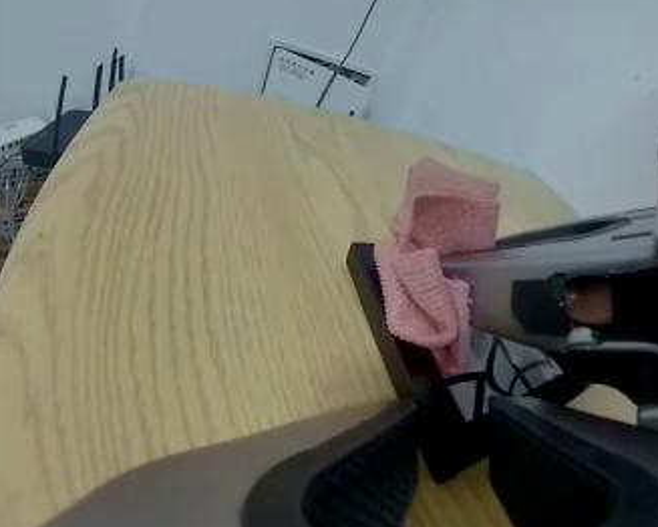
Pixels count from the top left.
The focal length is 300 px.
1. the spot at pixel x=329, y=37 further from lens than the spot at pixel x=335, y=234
yes
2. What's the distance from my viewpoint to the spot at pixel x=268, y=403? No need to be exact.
approx. 4 in
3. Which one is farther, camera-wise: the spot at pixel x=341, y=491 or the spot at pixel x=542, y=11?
the spot at pixel x=542, y=11
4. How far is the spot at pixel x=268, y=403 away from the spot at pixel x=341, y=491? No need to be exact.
approx. 2 in
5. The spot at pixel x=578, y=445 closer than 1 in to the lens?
no
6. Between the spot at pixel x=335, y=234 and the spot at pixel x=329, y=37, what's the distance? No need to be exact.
approx. 32 in
